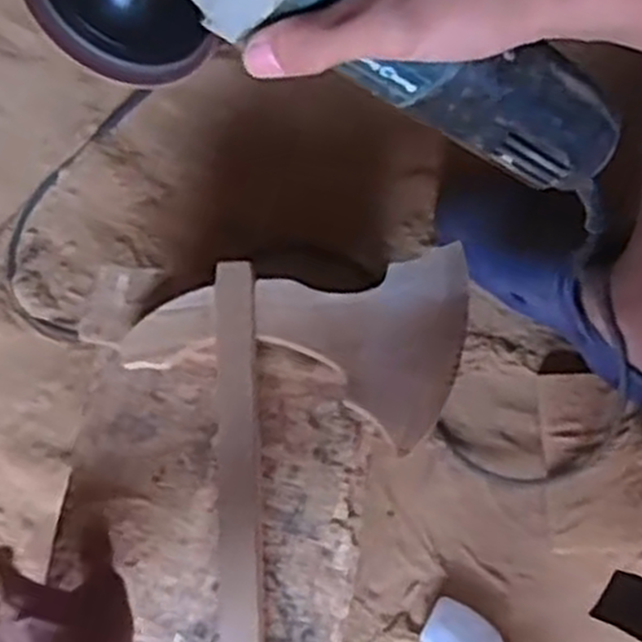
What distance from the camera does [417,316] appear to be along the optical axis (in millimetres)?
641

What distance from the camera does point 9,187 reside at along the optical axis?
0.897 metres

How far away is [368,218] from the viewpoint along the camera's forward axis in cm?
86.6

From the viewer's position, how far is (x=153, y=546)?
2.123ft

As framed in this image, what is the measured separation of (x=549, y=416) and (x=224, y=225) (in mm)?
351

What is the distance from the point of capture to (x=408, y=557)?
2.574 ft

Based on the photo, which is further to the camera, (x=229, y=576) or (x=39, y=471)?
(x=39, y=471)

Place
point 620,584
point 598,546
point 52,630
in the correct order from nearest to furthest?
point 52,630, point 620,584, point 598,546

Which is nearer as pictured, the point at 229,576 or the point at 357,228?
the point at 229,576

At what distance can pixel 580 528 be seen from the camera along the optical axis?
76.5 cm

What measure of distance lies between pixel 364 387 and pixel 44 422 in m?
0.347

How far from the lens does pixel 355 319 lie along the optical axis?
2.120 ft

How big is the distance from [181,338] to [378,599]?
29.5 centimetres

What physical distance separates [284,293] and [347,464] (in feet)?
0.419

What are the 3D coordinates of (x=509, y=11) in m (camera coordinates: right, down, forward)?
(0.073, -0.121, 0.353)

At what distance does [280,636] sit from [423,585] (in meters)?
0.194

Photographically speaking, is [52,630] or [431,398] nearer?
[52,630]

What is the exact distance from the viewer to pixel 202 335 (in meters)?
0.645

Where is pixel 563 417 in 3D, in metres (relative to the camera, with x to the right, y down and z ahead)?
(0.208, 0.082, 0.786)

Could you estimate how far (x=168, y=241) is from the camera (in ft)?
2.893

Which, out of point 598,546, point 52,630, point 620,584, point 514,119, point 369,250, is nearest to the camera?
point 514,119

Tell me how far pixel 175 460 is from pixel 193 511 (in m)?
0.038

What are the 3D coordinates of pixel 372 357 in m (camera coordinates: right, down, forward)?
(0.036, 0.026, 0.644)
